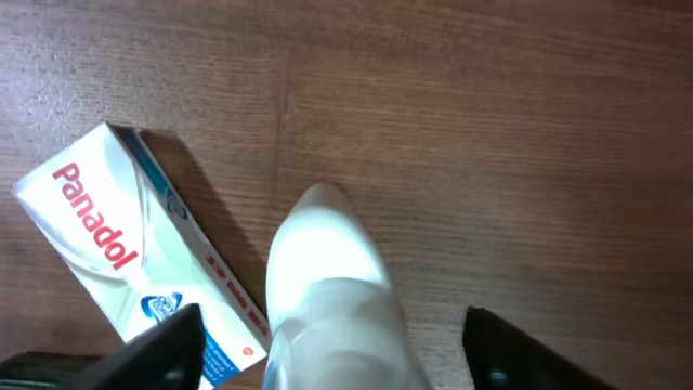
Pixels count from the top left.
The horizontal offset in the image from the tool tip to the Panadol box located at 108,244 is 9.6 cm to the left.
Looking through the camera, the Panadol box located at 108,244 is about 14.2 cm away.
